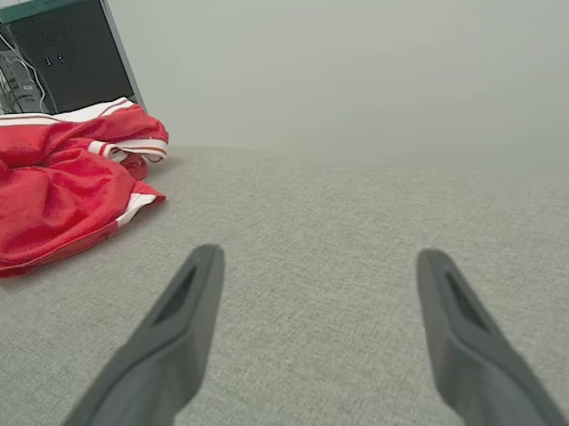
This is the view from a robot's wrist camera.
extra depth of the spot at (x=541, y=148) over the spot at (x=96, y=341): 32.7 cm
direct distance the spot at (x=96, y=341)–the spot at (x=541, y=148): 57.2 cm
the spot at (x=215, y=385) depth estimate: 23.5 cm
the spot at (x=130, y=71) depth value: 111.8 cm
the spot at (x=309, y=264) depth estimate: 30.7 cm
